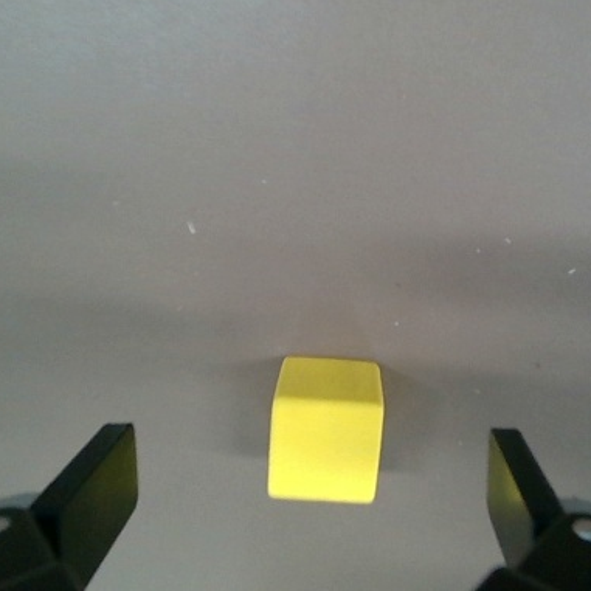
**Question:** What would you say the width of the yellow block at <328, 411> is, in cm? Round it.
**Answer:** 5 centimetres, roughly.

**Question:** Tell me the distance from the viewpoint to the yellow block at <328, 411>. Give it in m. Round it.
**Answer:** The yellow block at <328, 411> sits about 0.26 metres away.

